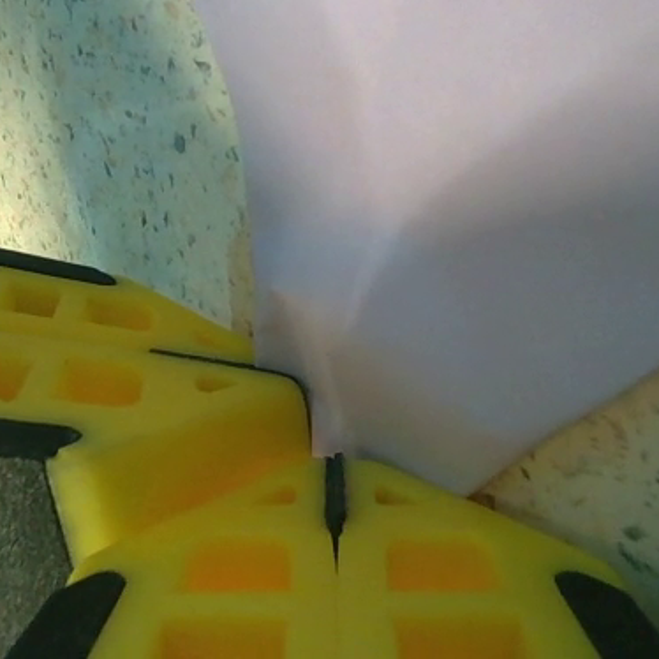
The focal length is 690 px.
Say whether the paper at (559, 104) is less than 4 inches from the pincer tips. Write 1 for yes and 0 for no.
1

